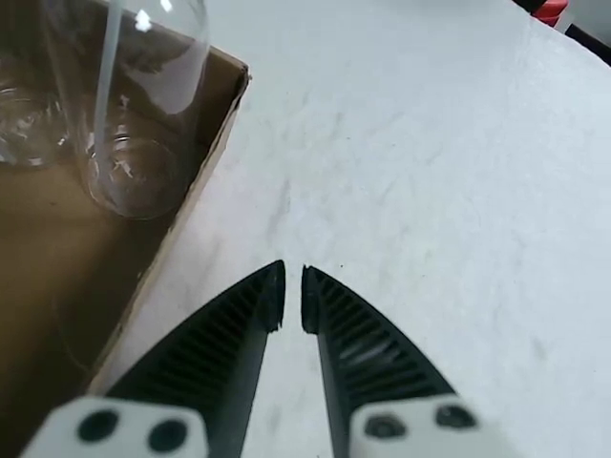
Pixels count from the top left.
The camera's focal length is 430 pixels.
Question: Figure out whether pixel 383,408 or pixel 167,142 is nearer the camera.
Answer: pixel 383,408

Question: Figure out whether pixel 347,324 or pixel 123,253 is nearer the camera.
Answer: pixel 347,324

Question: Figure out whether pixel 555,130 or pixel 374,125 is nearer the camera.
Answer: pixel 374,125

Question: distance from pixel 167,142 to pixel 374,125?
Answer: approx. 5 inches

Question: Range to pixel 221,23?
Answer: approx. 10 inches

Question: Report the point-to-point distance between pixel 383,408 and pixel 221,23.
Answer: approx. 10 inches

